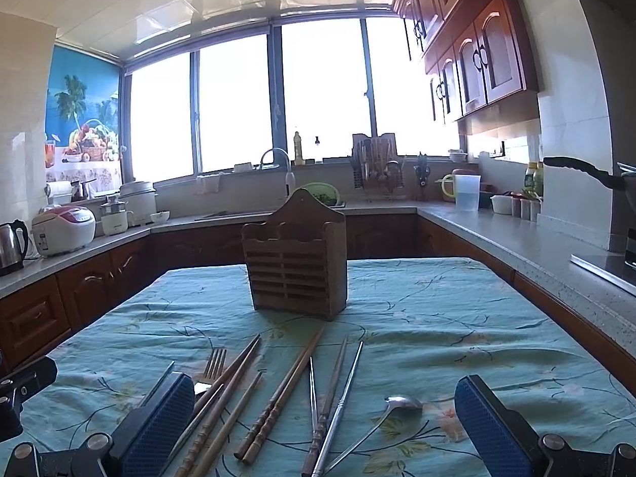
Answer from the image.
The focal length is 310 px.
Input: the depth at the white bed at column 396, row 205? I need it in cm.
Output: no white bed in this image
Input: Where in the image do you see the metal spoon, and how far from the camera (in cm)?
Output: column 341, row 454, 20.9cm
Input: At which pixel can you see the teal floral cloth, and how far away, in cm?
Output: column 443, row 342, 35.5cm
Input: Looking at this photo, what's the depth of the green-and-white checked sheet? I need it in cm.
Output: can't see any green-and-white checked sheet
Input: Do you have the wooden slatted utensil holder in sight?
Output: yep
